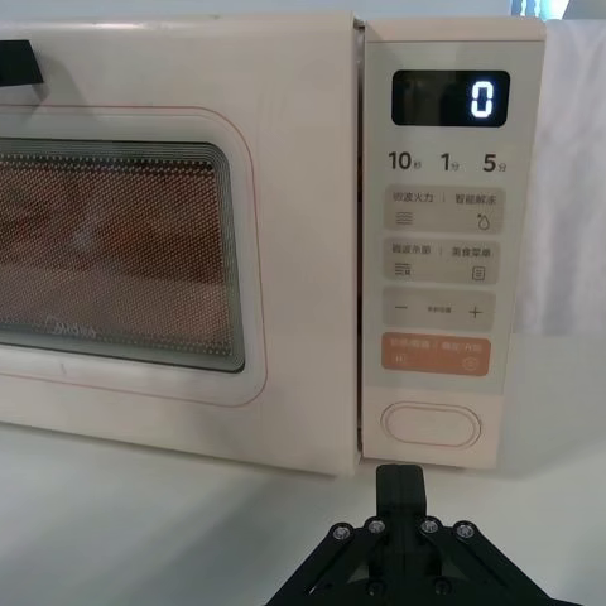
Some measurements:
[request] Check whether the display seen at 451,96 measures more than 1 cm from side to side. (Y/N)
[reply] Y
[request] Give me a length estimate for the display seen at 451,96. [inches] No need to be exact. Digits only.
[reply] 2
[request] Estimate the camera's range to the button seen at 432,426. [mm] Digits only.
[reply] 292
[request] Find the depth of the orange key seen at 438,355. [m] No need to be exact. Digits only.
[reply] 0.27
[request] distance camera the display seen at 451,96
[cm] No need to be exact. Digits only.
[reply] 23
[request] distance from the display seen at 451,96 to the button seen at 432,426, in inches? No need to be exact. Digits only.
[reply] 7
